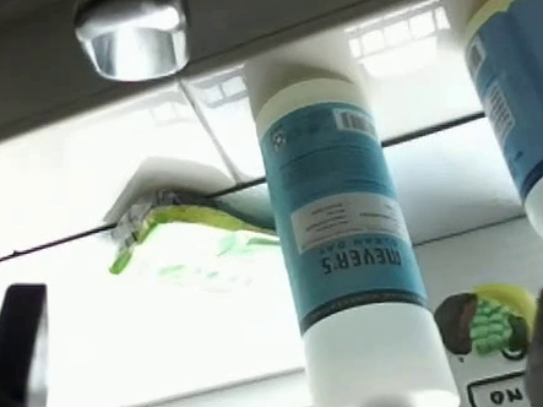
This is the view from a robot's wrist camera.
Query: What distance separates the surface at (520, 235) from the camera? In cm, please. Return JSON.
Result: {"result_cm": 63.6}
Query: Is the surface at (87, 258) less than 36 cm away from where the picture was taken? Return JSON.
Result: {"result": false}
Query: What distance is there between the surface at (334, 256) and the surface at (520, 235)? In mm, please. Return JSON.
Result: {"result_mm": 251}
